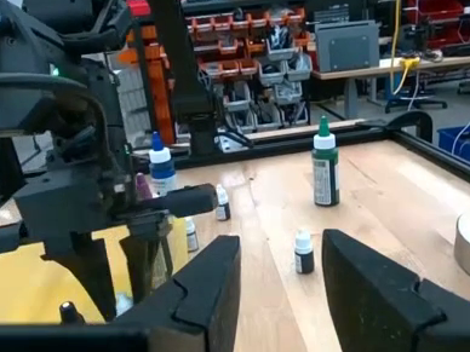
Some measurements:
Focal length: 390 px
Relative to the gripper, the small bottle at <324, 139> is on the right.
Ignoring sideways offset, the small bottle at <324, 139> is ahead of the fingertips along the approach axis by 396 millimeters.
